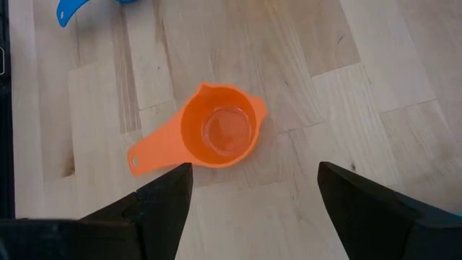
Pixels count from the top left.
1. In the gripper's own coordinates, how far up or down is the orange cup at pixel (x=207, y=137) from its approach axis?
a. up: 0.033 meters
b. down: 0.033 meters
b
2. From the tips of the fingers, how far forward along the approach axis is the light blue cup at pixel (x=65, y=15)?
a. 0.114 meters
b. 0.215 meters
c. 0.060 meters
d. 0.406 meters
b
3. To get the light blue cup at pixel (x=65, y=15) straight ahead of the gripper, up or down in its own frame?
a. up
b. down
a
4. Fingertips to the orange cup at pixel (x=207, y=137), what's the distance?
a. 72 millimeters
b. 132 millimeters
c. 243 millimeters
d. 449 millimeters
b
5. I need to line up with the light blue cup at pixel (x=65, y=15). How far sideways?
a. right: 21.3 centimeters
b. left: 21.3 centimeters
b
